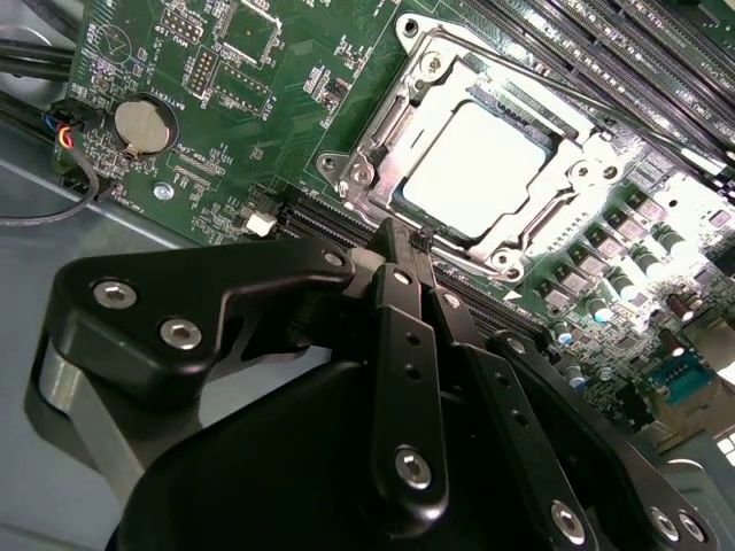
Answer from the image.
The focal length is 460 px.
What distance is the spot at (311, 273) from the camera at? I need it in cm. 10.1 centimetres
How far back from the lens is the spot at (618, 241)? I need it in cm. 18.8 centimetres
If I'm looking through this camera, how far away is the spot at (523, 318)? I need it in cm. 21.5 centimetres
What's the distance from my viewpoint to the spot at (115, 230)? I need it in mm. 183 millimetres
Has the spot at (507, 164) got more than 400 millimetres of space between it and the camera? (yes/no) no
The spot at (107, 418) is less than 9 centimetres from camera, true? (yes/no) yes
